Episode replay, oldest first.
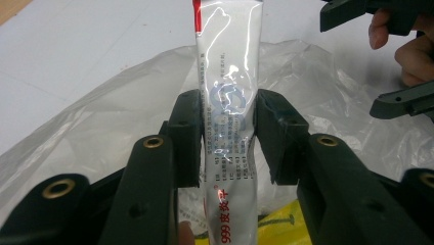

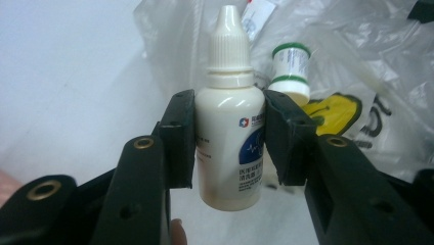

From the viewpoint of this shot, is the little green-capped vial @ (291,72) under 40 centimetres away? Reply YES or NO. YES
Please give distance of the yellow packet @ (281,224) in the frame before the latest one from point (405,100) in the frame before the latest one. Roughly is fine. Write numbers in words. eleven centimetres
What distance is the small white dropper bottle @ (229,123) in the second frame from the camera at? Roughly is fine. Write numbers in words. ten centimetres
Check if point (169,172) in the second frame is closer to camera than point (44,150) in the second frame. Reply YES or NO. YES
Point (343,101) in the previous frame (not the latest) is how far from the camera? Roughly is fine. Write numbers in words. twenty-four centimetres
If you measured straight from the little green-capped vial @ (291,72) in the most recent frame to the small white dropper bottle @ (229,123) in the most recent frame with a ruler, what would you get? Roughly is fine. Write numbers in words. fourteen centimetres
